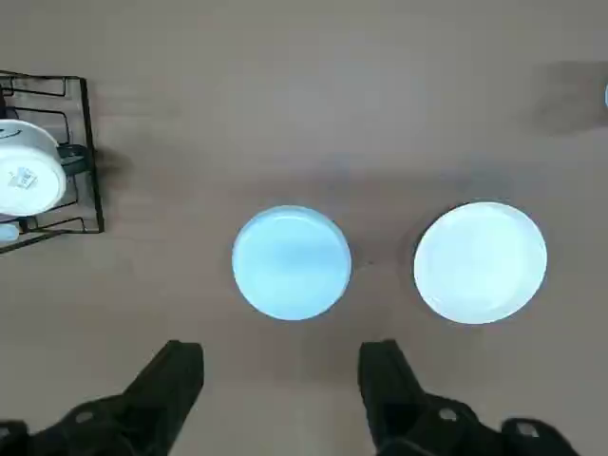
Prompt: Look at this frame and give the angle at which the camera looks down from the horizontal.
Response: 76 deg

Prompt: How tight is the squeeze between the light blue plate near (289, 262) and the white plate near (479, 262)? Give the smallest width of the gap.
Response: 9 centimeters

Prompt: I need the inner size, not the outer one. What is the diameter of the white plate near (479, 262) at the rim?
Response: 17 centimeters

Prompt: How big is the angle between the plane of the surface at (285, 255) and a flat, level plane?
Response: 2 deg

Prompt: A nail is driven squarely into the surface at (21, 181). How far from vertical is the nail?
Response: 30 deg

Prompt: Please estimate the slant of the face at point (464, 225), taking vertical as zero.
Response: 85 deg

